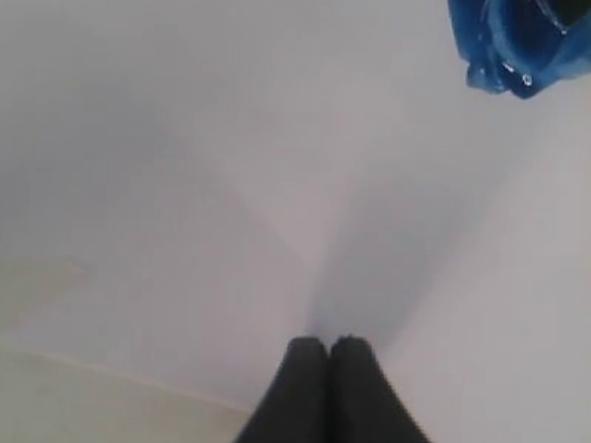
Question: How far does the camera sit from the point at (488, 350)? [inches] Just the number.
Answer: 5.9

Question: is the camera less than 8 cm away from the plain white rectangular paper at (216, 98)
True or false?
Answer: False.

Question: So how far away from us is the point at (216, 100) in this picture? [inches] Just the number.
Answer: 4.7

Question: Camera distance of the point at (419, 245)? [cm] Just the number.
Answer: 14.1

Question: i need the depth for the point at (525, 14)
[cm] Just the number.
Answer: 14.8

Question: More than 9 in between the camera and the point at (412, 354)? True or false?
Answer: False.

